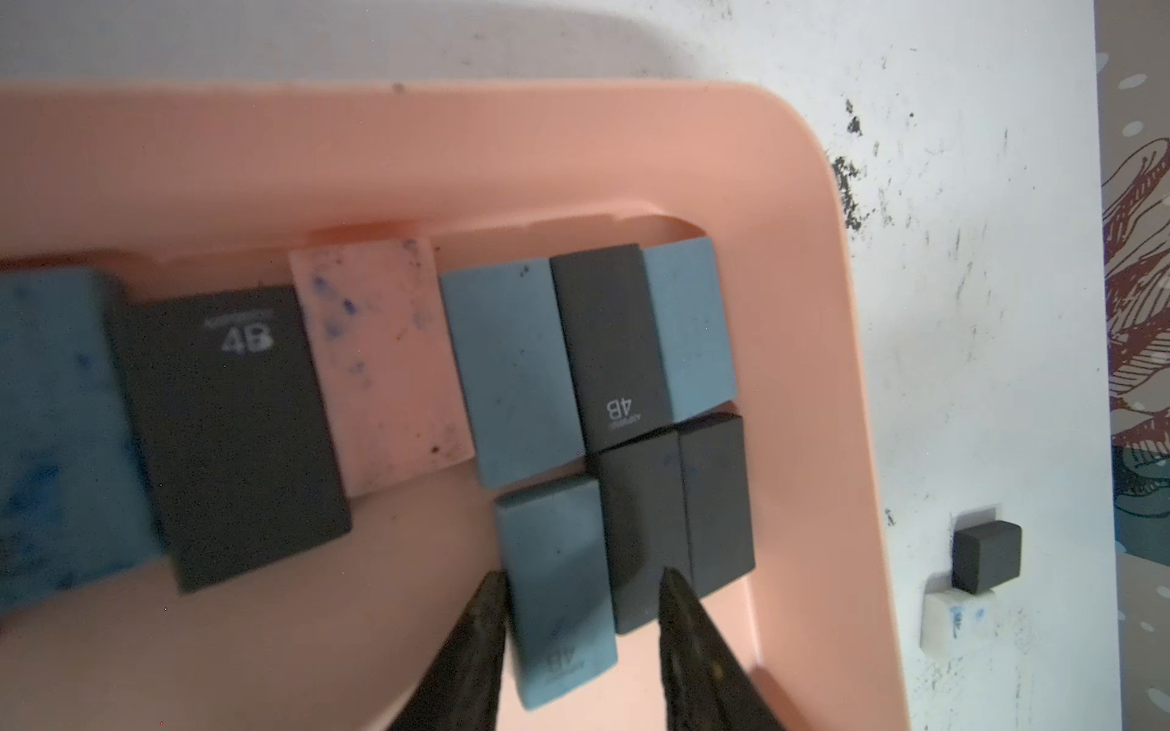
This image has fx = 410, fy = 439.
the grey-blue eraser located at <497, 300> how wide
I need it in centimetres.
2.4 centimetres

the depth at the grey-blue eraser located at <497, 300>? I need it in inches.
3.5 inches

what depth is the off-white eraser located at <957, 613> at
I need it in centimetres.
18.1 centimetres

